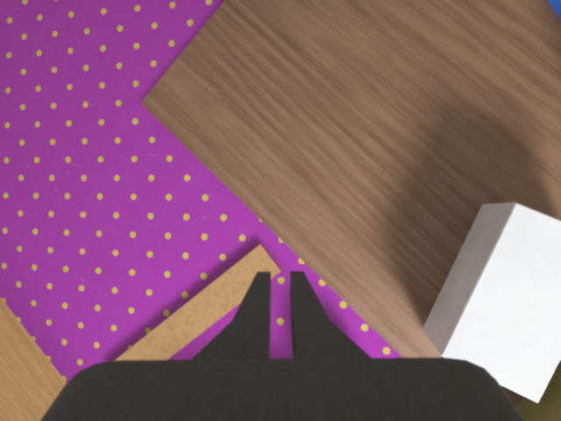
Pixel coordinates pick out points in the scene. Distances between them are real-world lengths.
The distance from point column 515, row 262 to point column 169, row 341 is 24.8 cm.
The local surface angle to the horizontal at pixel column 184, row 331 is 0 deg.
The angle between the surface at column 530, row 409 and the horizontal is 90 deg.
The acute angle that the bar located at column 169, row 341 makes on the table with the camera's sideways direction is 38 deg.
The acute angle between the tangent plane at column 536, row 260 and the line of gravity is 90 deg.
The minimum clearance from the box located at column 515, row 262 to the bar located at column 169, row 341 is 10.9 cm.
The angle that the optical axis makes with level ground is 80 deg.
